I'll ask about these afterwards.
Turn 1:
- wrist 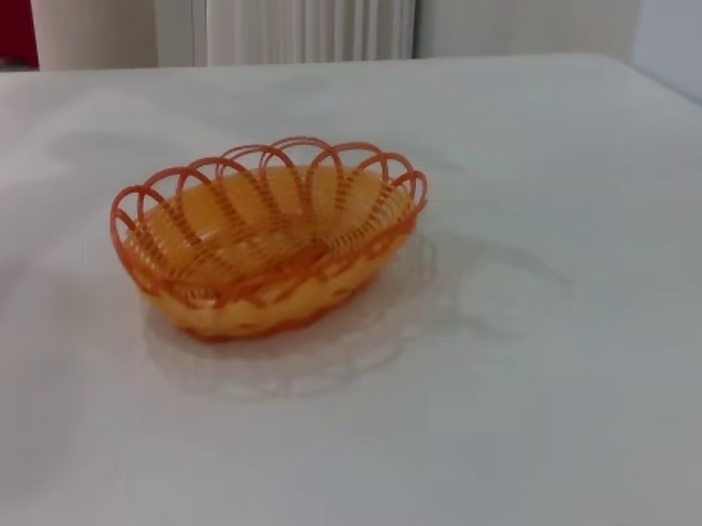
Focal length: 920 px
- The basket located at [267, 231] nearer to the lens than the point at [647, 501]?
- no
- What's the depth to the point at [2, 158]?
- Roughly 0.619m.
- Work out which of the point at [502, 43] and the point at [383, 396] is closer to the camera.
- the point at [383, 396]
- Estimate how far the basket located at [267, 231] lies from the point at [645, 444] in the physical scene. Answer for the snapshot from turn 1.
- It's about 0.232m.
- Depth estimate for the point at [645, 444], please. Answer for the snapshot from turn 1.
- The point at [645, 444] sits about 0.374m away.
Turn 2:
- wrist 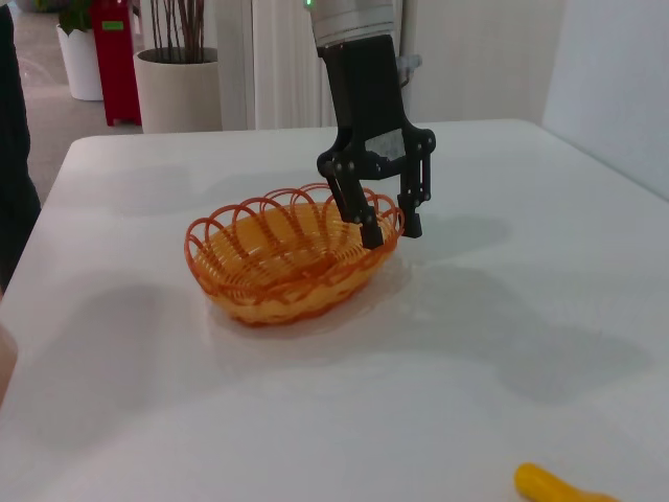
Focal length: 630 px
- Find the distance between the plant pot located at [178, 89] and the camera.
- 2.439m from the camera.
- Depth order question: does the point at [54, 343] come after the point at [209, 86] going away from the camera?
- no
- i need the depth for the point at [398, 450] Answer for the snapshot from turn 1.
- 0.365m from the camera.
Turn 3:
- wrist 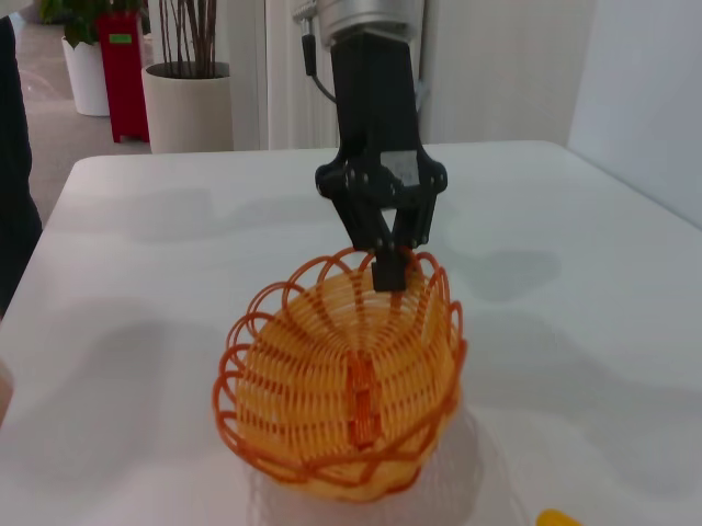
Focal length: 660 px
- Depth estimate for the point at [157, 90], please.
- About 2.486m.
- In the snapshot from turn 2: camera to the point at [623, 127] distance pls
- Maybe 0.708m.
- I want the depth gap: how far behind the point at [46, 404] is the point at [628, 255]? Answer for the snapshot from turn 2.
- Close to 0.176m.
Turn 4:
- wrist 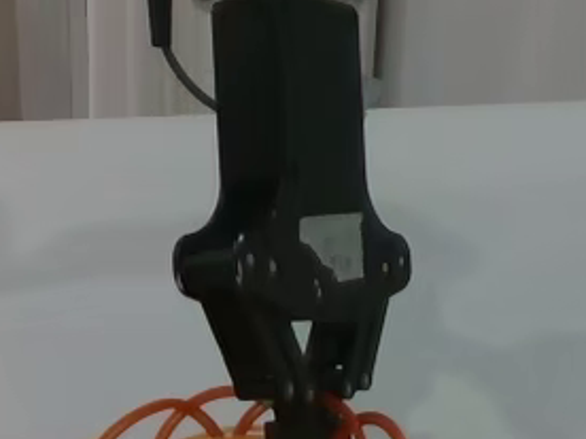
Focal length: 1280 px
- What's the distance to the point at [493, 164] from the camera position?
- About 0.776m.
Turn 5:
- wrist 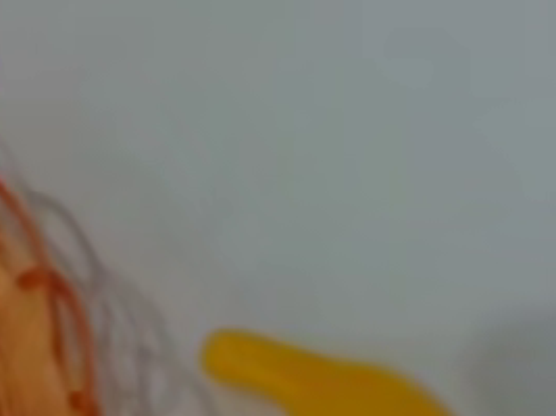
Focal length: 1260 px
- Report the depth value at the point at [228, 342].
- Maybe 0.307m.
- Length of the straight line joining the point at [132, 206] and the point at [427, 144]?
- Looks like 0.082m.
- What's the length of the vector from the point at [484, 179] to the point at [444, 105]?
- That's roughly 0.026m.
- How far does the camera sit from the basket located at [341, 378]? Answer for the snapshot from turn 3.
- I'd estimate 0.381m.
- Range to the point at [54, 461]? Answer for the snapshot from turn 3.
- 0.341m, roughly.
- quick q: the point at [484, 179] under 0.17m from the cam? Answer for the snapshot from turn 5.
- no
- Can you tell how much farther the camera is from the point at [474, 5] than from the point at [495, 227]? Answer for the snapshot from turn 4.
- 0.522m more distance.
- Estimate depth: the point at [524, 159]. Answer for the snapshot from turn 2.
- It's 0.743m away.
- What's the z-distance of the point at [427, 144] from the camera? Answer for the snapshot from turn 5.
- That's 0.343m.
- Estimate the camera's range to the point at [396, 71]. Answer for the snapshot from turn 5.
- 0.356m or so.
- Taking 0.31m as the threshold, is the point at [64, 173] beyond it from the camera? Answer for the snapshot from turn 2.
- yes
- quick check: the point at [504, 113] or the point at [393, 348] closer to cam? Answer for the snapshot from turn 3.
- That's the point at [393, 348].
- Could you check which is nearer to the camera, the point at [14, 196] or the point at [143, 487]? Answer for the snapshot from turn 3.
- It's the point at [143, 487].
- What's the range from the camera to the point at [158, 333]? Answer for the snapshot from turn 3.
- The camera is 0.450m from the point at [158, 333].
